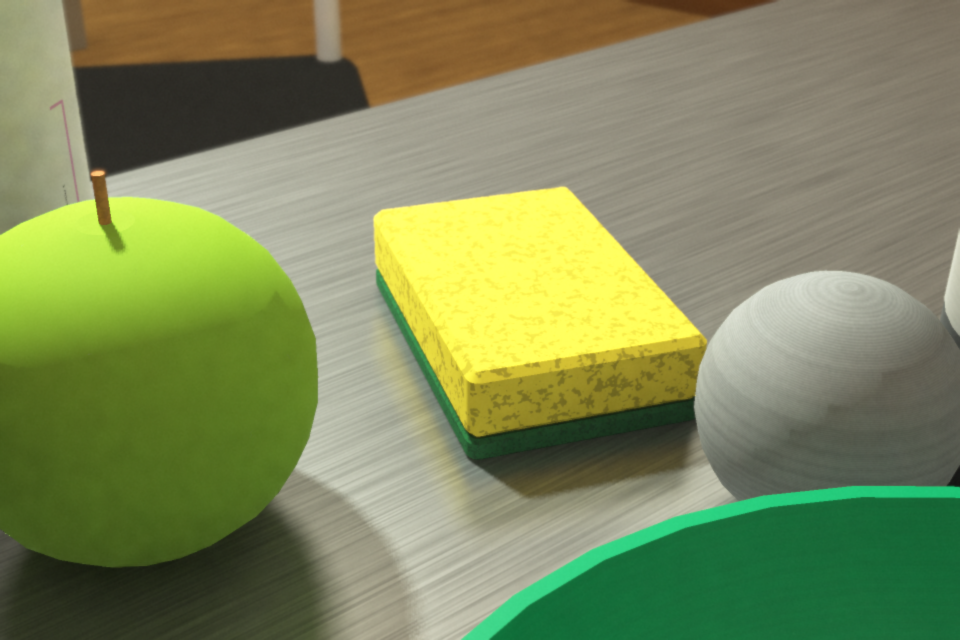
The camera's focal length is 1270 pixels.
(1) distance the sponge @ <533, 322> and the ball @ <829, 389>
A) 85 millimeters B) 27 millimeters C) 48 millimeters
Solution: A
(2) What's the camera depth reading for the sponge @ <533, 322>?
A) 308 millimeters B) 154 millimeters
Solution: A
(3) What distance is the ball @ <829, 389> from the camera at?
A) 244 millimeters B) 139 millimeters
Solution: A
(4) Can you tell how far the spot at <75, 0> is from the camera?
A) 2839 millimeters B) 5602 millimeters C) 11055 millimeters D) 1438 millimeters
Solution: A
(5) For the spot at <488, 638> and the spot at <213, 250>, which is farther from the camera?
A) the spot at <488, 638> B) the spot at <213, 250>
Solution: B
